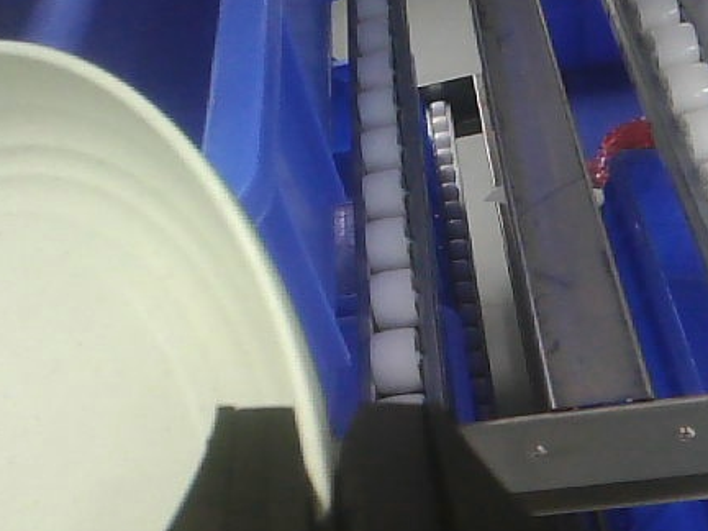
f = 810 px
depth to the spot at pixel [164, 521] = 6 inches
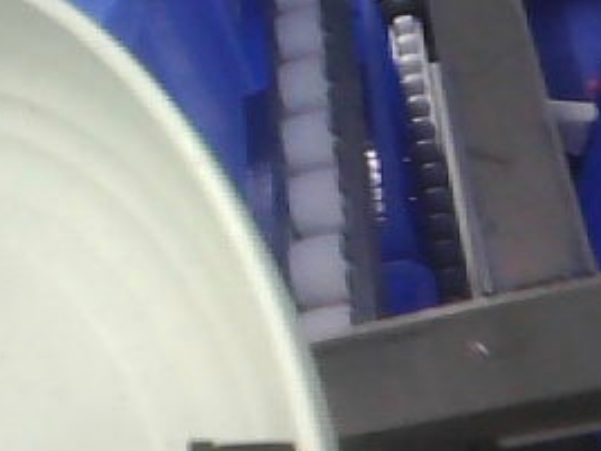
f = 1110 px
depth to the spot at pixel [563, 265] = 16 inches
